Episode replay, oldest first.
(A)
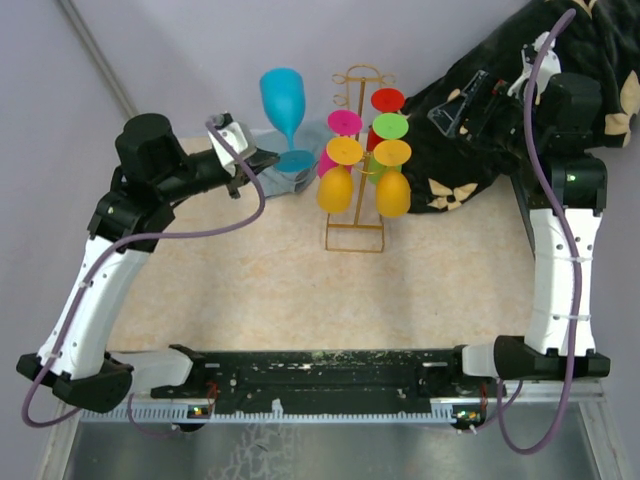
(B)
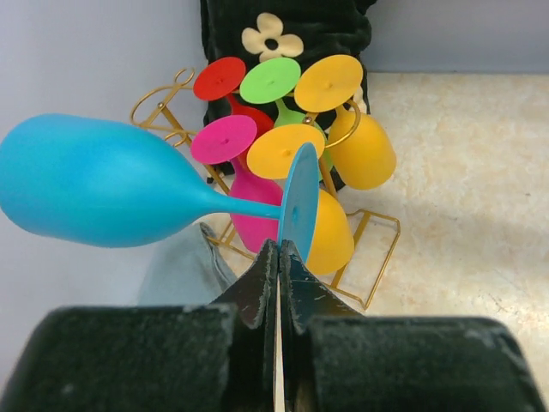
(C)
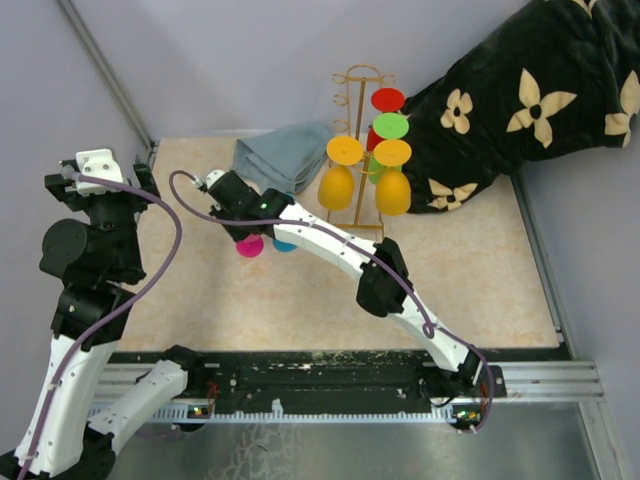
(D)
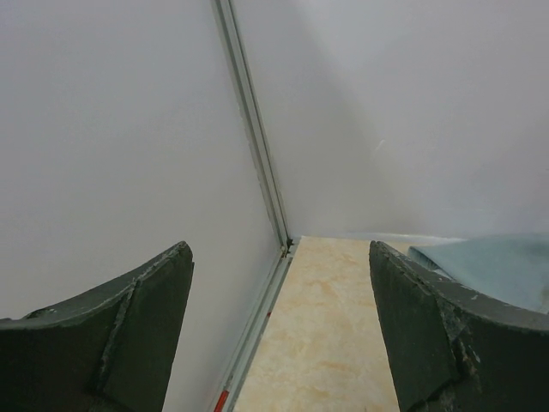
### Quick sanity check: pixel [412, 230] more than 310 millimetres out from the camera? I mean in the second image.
yes

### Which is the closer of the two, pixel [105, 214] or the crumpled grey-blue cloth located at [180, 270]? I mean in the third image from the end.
pixel [105, 214]

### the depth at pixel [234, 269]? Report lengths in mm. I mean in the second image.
~673 millimetres

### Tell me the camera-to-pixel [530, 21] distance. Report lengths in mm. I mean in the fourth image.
~491 millimetres

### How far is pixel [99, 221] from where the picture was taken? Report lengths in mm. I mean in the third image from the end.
~166 millimetres

